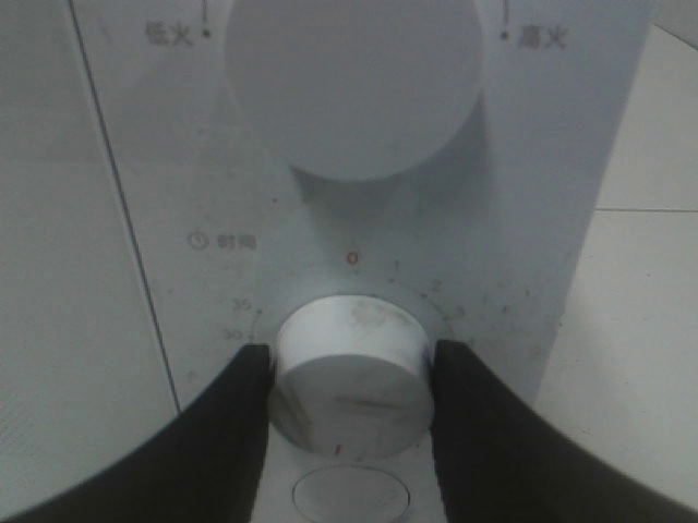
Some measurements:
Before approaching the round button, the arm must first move 0.1 centimeters right and 6.1 centimeters down.
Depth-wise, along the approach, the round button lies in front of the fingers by 2.6 centimeters.
